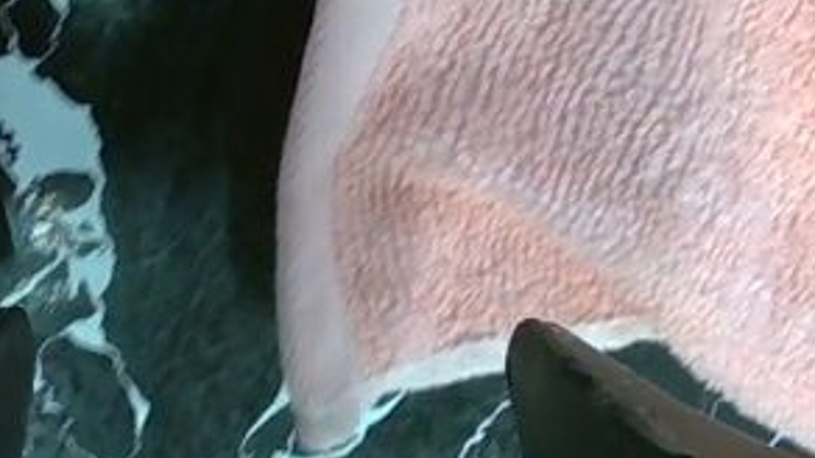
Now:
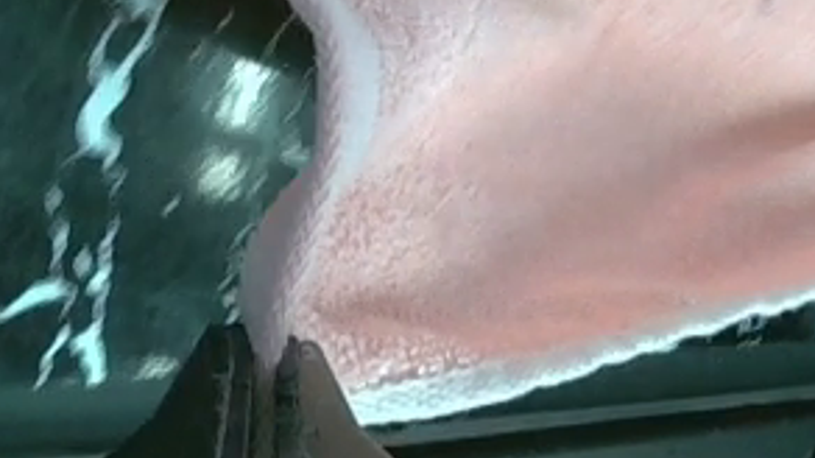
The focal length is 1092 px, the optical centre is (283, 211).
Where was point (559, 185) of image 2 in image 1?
out of view
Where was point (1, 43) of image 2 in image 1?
out of view
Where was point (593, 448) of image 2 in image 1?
out of view
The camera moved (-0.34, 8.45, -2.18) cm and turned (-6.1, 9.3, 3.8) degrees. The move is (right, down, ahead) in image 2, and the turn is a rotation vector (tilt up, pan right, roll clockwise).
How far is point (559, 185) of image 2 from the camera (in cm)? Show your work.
Match in image 1: out of view, so can't triangulate
Depth ≈ 28.1 cm
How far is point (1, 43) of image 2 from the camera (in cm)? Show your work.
Match in image 1: out of view, so can't triangulate
Depth ≈ 21.8 cm
